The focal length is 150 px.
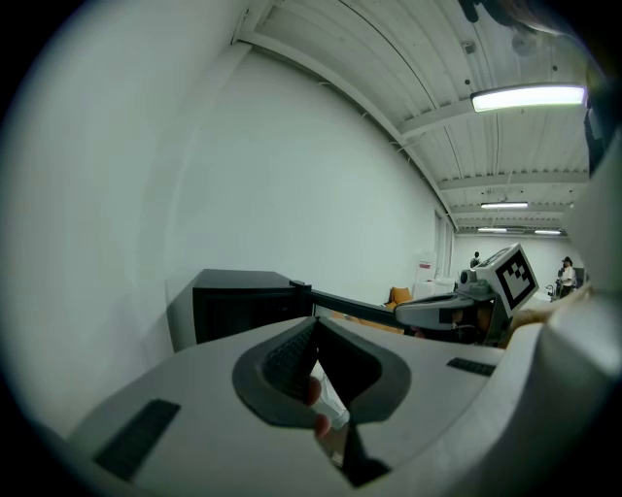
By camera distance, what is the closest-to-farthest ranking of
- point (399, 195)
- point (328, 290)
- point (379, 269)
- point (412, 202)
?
point (328, 290)
point (379, 269)
point (399, 195)
point (412, 202)

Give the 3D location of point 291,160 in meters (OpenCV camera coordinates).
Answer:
(-0.148, -0.548, 0.855)

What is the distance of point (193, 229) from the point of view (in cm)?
58.6

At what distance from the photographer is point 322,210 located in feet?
3.290

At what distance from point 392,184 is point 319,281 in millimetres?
1443

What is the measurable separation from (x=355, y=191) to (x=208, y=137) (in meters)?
1.108

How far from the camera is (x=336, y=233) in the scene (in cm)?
108.8

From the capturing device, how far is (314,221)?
0.973 metres

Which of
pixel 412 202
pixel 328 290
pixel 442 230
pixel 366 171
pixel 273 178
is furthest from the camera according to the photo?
pixel 442 230

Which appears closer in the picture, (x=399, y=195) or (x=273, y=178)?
(x=273, y=178)

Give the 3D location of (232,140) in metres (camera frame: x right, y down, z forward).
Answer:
(-0.451, -0.589, 0.647)

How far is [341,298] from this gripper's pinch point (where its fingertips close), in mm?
352

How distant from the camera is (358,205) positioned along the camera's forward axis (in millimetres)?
1215

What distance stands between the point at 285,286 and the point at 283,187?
23.60 inches

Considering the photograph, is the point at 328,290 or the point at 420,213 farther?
the point at 420,213

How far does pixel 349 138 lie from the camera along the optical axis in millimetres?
1142

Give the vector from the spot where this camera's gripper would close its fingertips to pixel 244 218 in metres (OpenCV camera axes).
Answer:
(-0.377, -0.197, 0.616)

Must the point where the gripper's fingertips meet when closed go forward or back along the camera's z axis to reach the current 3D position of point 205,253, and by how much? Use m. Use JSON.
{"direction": "forward", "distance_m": 0.514}

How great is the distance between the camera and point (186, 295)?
56.7cm

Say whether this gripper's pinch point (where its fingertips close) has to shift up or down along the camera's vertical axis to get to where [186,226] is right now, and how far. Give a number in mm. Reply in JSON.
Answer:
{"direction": "up", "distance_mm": 146}

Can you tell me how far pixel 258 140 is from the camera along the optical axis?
2.383 ft

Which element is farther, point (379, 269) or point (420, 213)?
point (420, 213)

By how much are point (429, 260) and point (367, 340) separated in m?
2.539

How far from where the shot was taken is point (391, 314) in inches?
12.93

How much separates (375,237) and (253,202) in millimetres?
1135

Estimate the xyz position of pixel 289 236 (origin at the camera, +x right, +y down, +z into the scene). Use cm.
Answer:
(-15.2, -5.9, 87.6)

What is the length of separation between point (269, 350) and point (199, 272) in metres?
0.773
